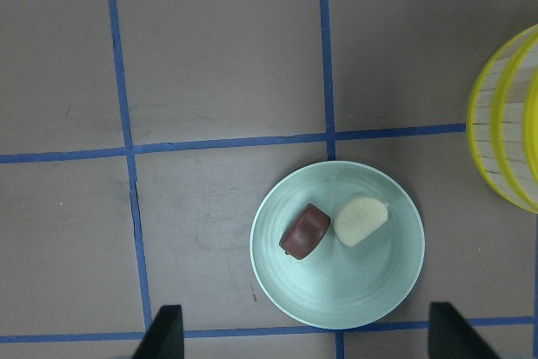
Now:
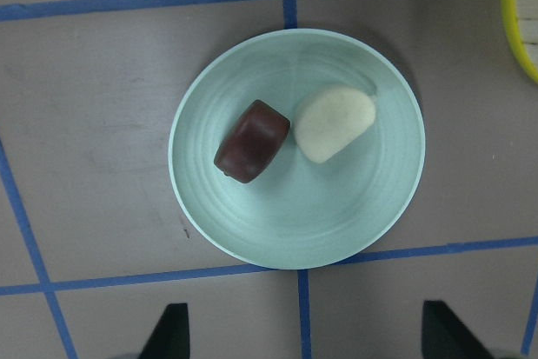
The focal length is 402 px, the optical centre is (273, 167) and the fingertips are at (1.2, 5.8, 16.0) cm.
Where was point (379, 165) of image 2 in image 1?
[393, 252]
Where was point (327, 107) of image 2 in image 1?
[355, 208]
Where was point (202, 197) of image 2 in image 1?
[268, 270]
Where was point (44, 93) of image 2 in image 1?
[174, 195]
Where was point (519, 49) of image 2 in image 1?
[484, 175]
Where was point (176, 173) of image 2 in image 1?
[253, 251]
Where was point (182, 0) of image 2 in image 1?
[265, 142]
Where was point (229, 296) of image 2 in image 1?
[282, 353]
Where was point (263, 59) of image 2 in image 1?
[314, 178]
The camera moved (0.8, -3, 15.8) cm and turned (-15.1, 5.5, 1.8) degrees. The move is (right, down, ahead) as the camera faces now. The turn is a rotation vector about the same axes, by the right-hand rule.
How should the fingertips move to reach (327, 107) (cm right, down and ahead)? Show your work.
Match in image 1: (355, 208)
Lens distortion: small
Corrected for the turn = (355, 208) rotated by (15.1, -5.5, -1.8) degrees = (315, 99)
Disparity in x = 315 - 327 = -12 px
Pixels from centre = 315 - 273 = 42 px
Depth = (focal length * move right - pixels from centre * move ahead) / disparity = (402 * 0.8 - 42 * 15.8) / (-12) = (321.6 - 663.6) / (-12) = -342 / (-12) = 28.5 cm
Right of the camera = (x - centre x) * depth / focal length = (327 - 273) * 28.5 / 402 = 3.8 cm
Down from the camera = (y - centre y) * depth / focal length = (107 - 167) * 28.5 / 402 = -4.3 cm
From the fingertips = (right, down, depth) - fingertips = (3.8, -4.3, 28.5) - (1.2, 5.8, 16.0) = (2.6, -10.1, 12.5) cm
If I closed now, would that point be between the fingertips? no
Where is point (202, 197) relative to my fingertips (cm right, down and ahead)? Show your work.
Match in image 1: (268, 270)
Lens distortion: small
Corrected for the turn = (268, 270) rotated by (15.1, -5.5, -1.8) degrees = (231, 163)
Disparity in y = 163 - 197 = -34 px
Pixels from centre = 163 - 167 = -4 px
Depth = (focal length * move down - pixels from centre * move ahead) / disparity = (402 * (-3) - (-4) * 15.8) / (-34) = (-1206 - (-63.2)) / (-34) = -1142.8 / (-34) = 33.6 cm
Right of the camera = (x - centre x) * depth / focal length = (202 - 273) * 33.6 / 402 = -5.9 cm
Down from the camera = (y - centre y) * depth / focal length = (197 - 167) * 33.6 / 402 = 2.5 cm
From the fingertips = (right, down, depth) - fingertips = (-5.9, 2.5, 33.6) - (1.2, 5.8, 16.0) = (-7.1, -3.3, 17.6) cm
If I closed now, would that point be between the fingertips? no
